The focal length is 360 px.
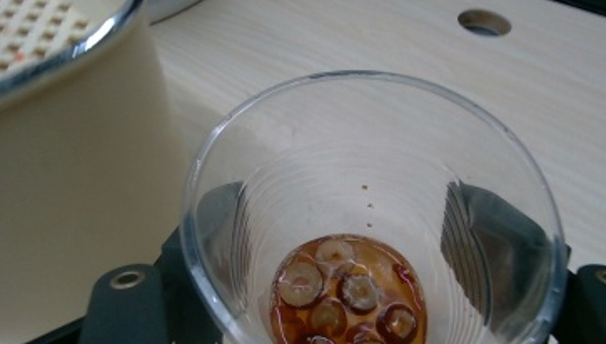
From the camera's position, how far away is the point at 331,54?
1.025 ft

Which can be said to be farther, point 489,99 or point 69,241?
point 489,99

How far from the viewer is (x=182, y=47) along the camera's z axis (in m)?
0.32

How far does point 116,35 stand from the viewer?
4.07 inches

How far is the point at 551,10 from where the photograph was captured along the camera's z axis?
0.36 meters

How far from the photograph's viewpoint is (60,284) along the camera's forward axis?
14.1cm

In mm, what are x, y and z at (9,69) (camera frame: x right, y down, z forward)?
(-104, -37, 133)

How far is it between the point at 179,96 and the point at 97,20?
12.7 centimetres

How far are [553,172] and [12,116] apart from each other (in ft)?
0.90

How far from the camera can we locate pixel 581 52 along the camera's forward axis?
0.31 m

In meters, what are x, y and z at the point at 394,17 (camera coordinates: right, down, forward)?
(0.089, -0.149, 0.350)

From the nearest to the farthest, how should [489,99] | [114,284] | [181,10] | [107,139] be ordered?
[114,284] → [107,139] → [489,99] → [181,10]

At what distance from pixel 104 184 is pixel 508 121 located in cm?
25.9

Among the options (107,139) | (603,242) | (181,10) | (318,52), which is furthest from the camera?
(181,10)

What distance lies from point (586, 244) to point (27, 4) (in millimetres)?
304

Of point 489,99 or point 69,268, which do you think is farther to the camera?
point 489,99

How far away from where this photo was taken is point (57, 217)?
4.83 inches

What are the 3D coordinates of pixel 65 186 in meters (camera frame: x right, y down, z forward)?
(-0.076, 0.005, 0.118)

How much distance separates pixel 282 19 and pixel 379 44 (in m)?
0.10

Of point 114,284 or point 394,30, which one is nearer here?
point 114,284

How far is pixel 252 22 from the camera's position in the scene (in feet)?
1.14

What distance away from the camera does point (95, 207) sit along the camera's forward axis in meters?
0.13

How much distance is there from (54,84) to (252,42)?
0.25 metres
